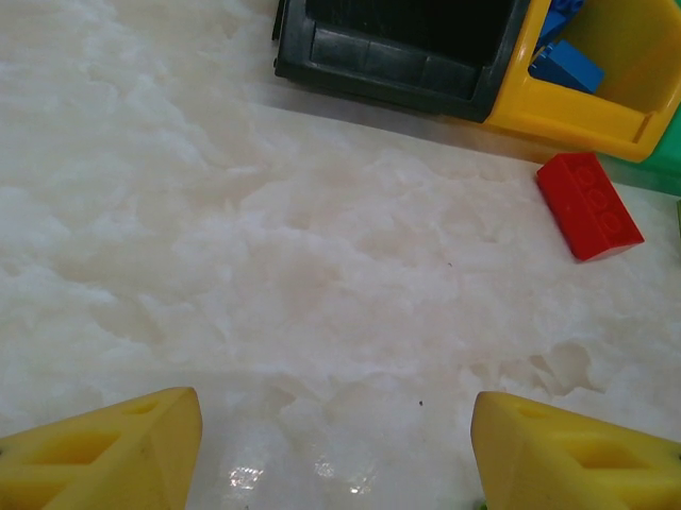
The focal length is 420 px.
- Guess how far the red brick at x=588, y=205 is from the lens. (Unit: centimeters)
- 23.9 centimeters
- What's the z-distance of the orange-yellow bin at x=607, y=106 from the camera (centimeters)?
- 25.1 centimeters
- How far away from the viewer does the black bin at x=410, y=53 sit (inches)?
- 8.4 inches
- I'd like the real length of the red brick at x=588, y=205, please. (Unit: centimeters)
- 6.5 centimeters
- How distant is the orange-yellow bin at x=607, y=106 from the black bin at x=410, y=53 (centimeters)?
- 13.3 centimeters
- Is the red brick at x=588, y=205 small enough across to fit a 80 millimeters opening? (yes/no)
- yes
